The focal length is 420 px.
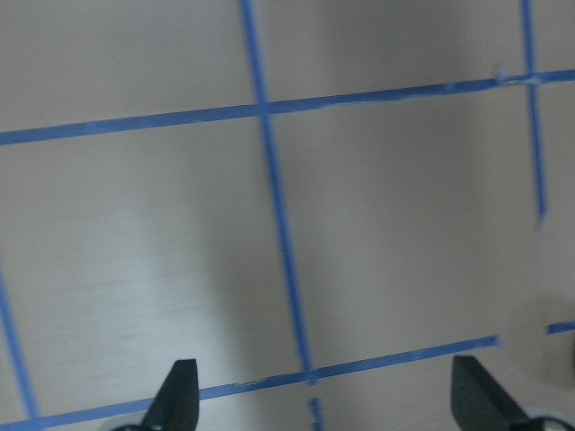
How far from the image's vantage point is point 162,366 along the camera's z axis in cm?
36.4

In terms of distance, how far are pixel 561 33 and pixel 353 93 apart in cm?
20.0

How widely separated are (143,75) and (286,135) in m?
0.125

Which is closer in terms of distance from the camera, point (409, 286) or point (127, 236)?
point (127, 236)

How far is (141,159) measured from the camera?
34.4 centimetres

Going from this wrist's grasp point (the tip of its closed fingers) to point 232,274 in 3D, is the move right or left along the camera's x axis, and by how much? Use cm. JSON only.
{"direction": "left", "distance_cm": 6.3}

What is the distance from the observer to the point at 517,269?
0.393 metres

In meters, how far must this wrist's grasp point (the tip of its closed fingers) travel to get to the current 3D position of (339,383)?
0.246

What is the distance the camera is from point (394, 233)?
14.78 inches

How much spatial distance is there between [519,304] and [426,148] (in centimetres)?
17.6

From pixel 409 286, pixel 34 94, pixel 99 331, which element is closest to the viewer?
pixel 34 94

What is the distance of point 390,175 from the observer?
369 millimetres

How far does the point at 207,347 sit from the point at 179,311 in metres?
0.041

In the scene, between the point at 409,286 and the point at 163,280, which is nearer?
the point at 163,280

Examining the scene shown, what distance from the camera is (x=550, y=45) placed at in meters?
0.374

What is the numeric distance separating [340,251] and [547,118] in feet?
0.743

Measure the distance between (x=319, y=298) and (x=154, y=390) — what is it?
0.543 ft

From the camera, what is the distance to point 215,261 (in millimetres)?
360

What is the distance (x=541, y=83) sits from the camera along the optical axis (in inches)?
14.83

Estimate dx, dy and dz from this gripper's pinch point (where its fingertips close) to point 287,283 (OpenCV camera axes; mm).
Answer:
(-14, 1, 209)

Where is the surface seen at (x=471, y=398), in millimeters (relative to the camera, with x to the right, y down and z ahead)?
(56, 56, 128)

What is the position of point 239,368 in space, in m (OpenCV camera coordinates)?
(-0.045, 0.135, 0.372)

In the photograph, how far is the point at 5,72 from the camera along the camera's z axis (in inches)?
12.77

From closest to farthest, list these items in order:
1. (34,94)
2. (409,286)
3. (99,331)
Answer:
(34,94)
(99,331)
(409,286)

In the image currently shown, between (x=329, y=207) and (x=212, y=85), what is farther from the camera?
(x=329, y=207)

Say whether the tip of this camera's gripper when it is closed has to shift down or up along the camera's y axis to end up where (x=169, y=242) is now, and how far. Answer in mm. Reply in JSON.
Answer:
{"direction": "up", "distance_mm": 36}

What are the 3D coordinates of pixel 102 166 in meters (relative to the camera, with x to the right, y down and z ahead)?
(-0.153, -0.041, 0.341)
